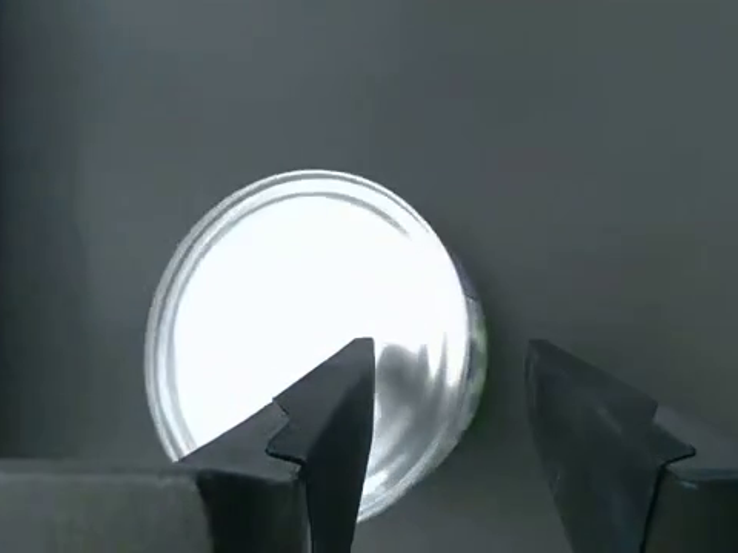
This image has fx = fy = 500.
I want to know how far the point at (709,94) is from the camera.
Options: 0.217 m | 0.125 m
0.125 m
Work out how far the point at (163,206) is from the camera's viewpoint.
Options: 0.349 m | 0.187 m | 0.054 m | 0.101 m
0.187 m
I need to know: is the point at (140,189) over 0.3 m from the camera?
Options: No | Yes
No
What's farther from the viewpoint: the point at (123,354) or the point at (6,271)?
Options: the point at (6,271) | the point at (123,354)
the point at (6,271)
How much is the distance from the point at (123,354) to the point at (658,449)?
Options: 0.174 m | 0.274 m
0.174 m
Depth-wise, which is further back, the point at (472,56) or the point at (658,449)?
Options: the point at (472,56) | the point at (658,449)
the point at (472,56)
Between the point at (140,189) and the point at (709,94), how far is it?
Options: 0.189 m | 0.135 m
0.189 m
